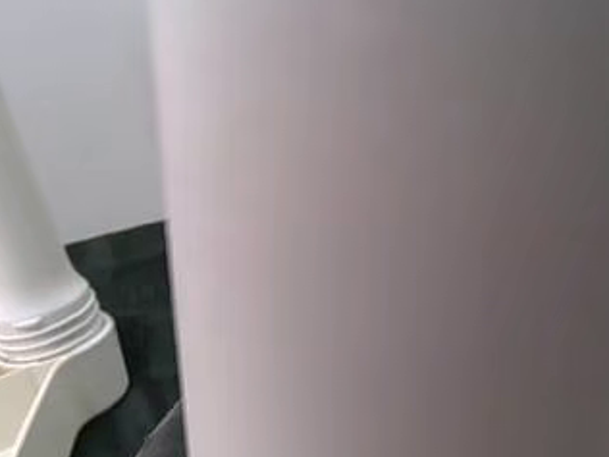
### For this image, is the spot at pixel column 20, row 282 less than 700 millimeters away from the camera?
Yes

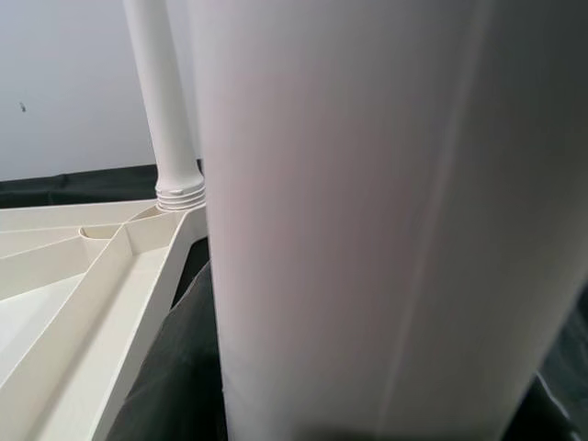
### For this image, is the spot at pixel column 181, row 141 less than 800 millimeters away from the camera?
Yes

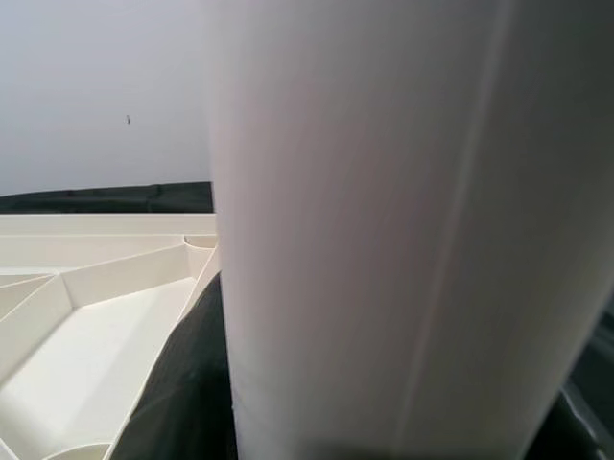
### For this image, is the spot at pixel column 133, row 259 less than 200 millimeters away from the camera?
No

